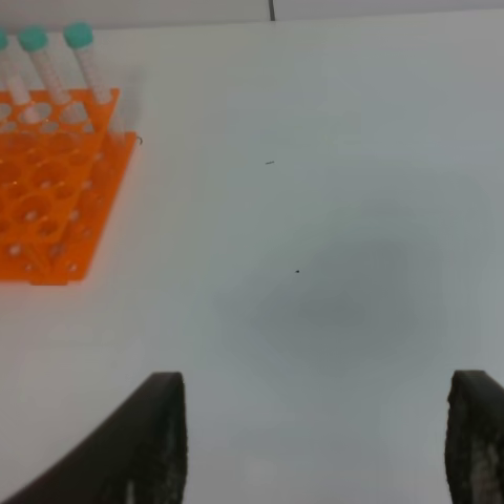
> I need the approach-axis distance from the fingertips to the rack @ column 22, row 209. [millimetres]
about 343 mm
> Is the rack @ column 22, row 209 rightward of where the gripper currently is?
nope
